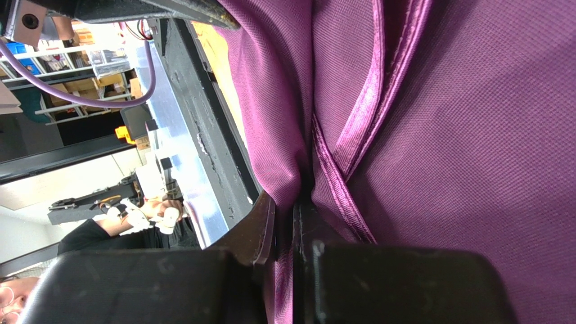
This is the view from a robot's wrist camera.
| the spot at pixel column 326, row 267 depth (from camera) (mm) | 33 |
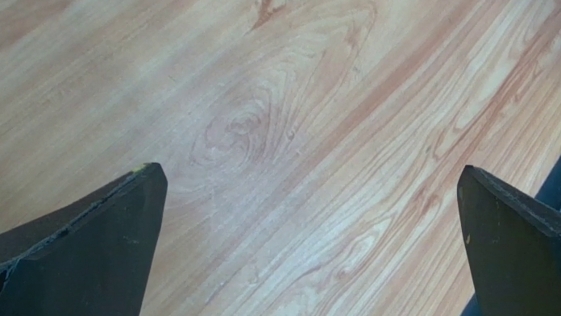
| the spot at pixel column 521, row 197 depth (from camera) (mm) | 115 |
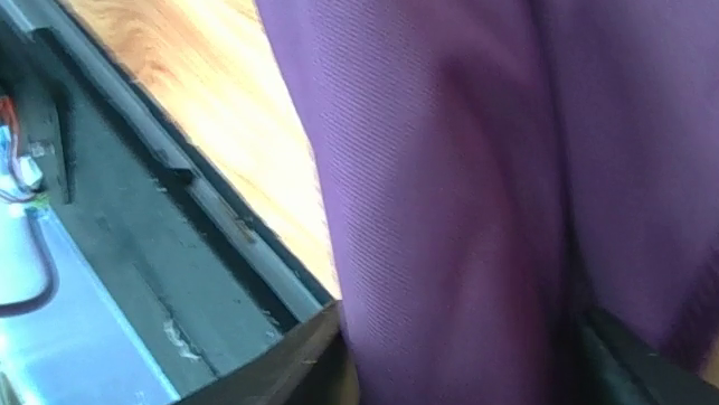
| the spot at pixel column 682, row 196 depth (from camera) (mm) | 119 |
